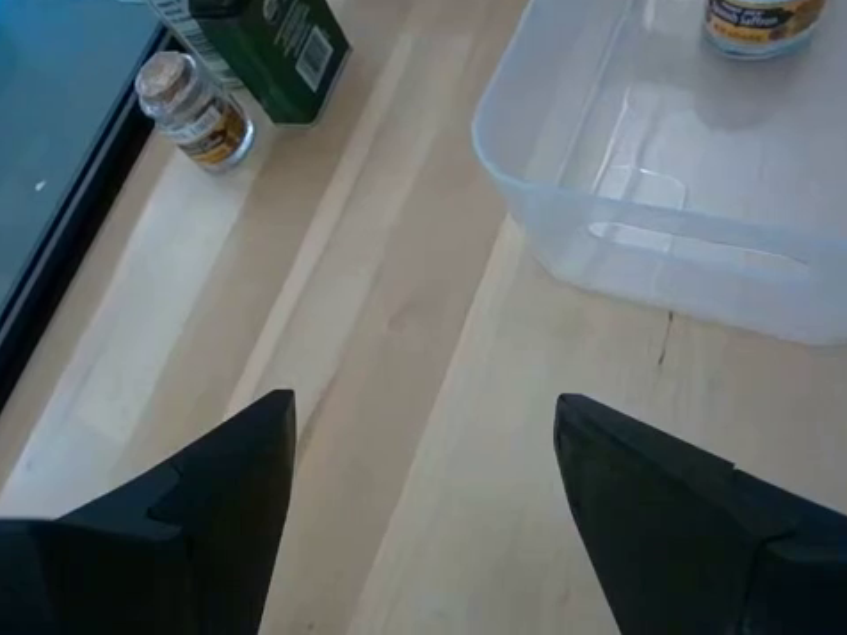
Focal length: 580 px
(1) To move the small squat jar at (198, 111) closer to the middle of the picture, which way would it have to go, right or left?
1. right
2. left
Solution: 1
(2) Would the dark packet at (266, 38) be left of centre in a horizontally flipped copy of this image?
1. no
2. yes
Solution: 1
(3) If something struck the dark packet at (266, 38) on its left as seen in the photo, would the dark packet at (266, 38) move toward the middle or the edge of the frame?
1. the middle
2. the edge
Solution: 1
